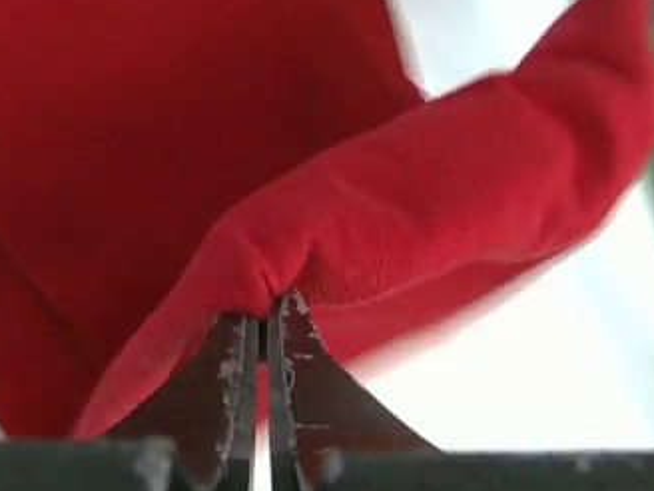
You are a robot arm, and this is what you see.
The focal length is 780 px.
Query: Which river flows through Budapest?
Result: The Danube
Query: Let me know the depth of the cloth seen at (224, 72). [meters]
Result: Approximately 0.302 m.
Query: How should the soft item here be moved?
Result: Pinch it firmly, lift it slowly and avoid snagging or dragging it.
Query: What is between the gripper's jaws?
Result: Part of the red fabric
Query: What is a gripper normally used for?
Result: It is used for grasping, holding and moving objects.
